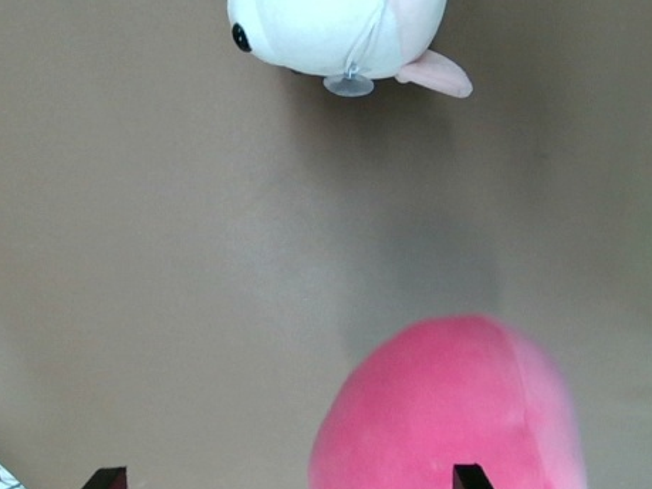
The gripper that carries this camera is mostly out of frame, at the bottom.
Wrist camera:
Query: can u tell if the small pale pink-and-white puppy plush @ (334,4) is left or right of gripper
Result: That's right.
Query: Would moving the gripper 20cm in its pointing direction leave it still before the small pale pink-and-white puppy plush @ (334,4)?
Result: No
